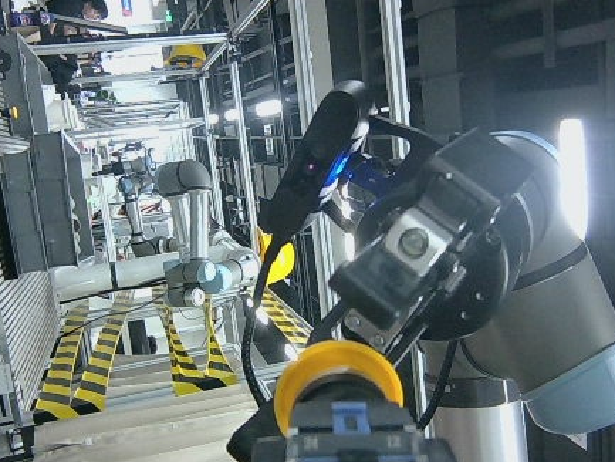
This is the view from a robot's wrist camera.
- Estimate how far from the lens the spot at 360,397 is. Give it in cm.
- Its depth is about 17.5 centimeters.
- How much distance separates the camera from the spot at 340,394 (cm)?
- Roughly 17.6 centimeters from the viewpoint.
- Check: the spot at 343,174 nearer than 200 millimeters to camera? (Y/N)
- N
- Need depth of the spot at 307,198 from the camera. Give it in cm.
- Around 33.9 centimeters.
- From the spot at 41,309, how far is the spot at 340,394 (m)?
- They're about 2.210 meters apart.
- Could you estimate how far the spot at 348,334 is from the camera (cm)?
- Roughly 22.2 centimeters from the viewpoint.
